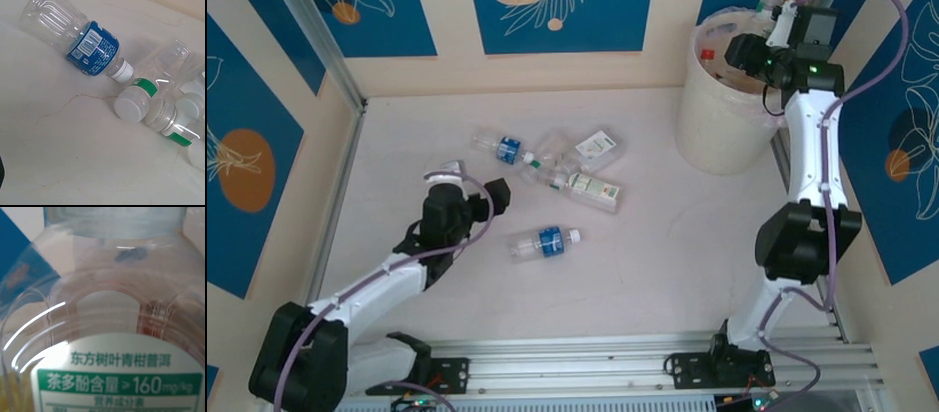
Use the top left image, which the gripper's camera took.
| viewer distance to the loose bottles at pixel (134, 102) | 249 millimeters |
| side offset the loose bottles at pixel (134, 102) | right: 29 millimeters |
